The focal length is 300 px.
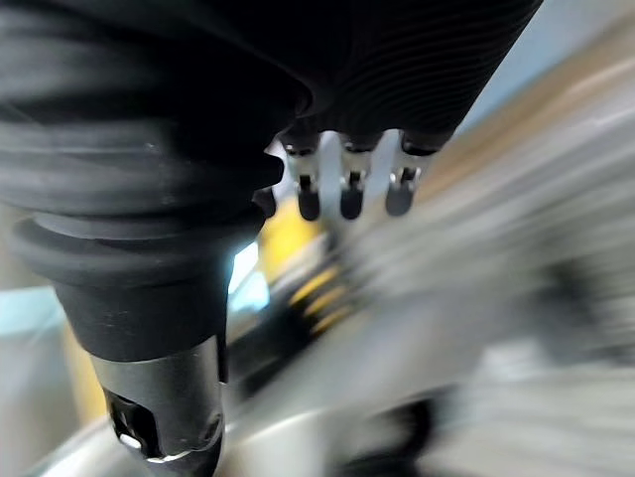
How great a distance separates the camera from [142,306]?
0.073m

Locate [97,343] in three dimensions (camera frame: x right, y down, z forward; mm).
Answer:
(-54, 23, 76)

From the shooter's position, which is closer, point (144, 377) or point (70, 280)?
point (70, 280)

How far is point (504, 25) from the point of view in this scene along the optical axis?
5.6 cm

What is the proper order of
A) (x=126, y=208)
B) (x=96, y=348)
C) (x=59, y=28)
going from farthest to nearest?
(x=96, y=348) > (x=126, y=208) > (x=59, y=28)

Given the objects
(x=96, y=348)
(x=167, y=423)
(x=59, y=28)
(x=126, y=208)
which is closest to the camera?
(x=59, y=28)

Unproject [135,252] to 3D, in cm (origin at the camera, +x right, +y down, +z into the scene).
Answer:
(-3.5, 0.0, 6.0)

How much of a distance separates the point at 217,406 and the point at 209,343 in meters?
0.058

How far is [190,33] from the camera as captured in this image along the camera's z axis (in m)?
0.038

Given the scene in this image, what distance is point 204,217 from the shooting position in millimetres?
63

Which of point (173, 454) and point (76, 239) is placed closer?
point (76, 239)

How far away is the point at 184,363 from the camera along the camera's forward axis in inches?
3.19

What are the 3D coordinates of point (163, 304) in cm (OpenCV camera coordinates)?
(-3.6, 1.3, 7.3)

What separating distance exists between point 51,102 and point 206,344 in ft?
0.196

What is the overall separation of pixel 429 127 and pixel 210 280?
2.86 inches

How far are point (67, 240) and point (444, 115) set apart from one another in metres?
0.094

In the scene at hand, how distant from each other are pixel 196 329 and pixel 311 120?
6.7 cm

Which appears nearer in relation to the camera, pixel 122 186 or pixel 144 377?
pixel 122 186

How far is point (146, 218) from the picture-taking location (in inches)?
2.37

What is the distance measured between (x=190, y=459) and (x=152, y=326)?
2.44 inches

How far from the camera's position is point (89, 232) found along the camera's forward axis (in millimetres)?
60

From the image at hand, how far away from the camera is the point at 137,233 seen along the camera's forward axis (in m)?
0.061

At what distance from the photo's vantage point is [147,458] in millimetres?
116
